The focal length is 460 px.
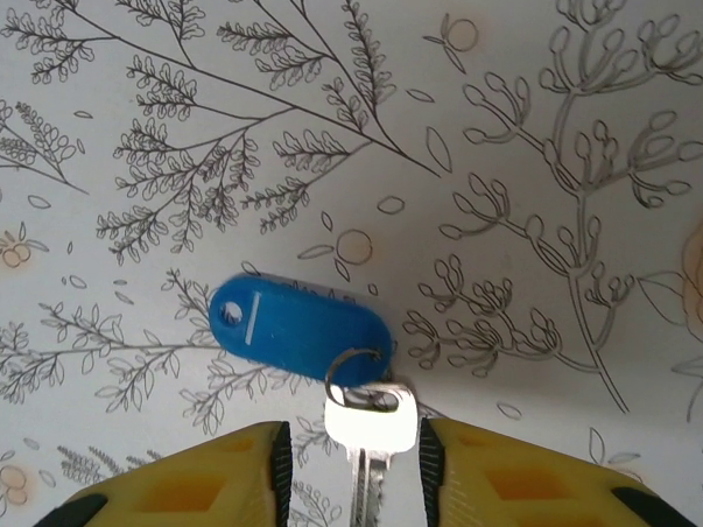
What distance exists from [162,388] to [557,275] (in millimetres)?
110

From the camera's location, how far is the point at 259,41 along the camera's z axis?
108mm

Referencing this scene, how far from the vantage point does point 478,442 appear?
77 millimetres

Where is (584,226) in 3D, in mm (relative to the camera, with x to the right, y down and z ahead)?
(55, -9, 108)

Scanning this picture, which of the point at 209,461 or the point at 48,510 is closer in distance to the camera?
the point at 209,461

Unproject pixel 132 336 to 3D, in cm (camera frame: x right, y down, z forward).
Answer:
(-6.1, 2.0, 12.6)

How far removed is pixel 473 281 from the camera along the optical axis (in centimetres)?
11.3

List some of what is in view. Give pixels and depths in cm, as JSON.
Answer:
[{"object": "silvery key", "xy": [371, 426], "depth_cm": 12.0}, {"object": "blue plastic tag", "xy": [297, 328], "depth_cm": 11.7}]

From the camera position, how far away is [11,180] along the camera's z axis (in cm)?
12.2

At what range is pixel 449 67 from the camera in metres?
0.105

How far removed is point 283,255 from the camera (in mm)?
117

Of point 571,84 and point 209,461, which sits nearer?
point 209,461

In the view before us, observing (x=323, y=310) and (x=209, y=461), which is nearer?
(x=209, y=461)

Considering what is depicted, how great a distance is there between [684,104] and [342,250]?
3.31 inches

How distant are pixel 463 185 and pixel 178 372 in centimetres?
9.1

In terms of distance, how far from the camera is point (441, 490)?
0.254 feet

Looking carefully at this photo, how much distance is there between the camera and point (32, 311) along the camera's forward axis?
128mm

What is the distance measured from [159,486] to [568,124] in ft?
0.355
